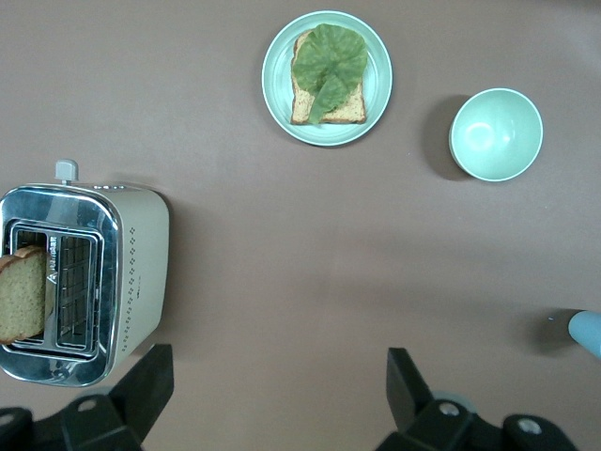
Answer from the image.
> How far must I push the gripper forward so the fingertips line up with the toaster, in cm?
27
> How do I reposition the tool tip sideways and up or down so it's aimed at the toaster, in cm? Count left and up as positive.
[+23, +3]
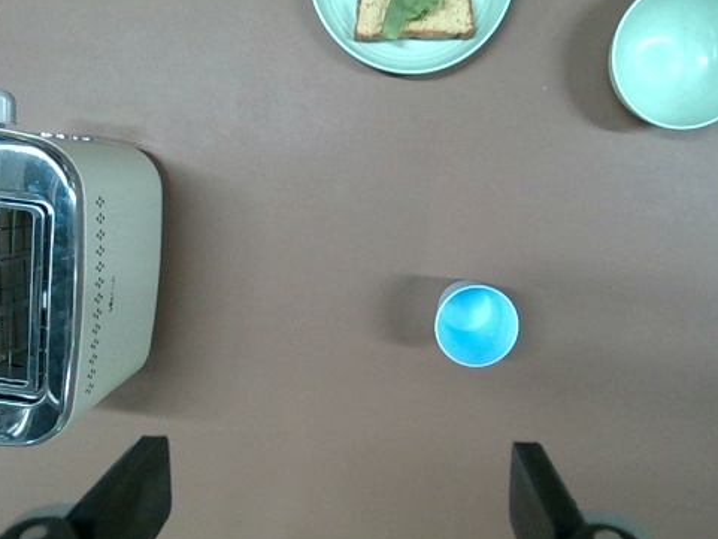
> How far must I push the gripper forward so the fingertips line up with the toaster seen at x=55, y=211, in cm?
28
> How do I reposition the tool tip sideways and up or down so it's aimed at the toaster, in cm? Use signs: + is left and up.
[+23, +7]
